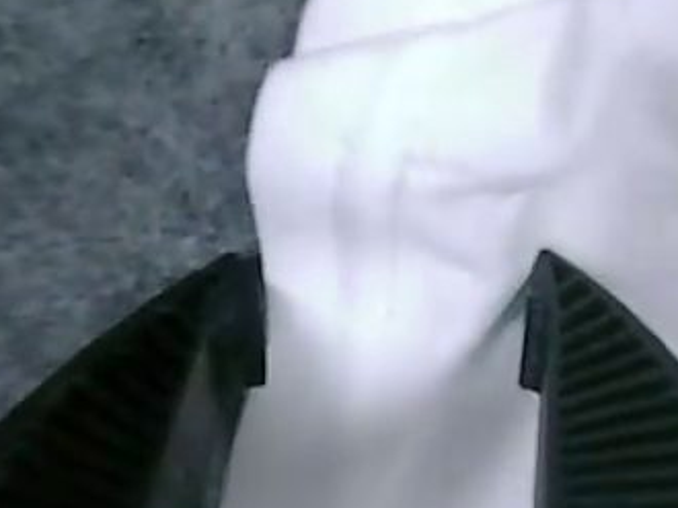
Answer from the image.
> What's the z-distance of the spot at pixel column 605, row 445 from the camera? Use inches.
3.8in
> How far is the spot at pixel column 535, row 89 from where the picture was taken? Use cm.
10.8cm
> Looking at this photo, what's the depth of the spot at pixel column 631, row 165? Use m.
0.114m
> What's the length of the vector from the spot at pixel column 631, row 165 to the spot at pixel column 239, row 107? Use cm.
4.8cm
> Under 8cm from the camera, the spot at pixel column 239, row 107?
nope
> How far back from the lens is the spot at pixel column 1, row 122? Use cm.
10.7cm
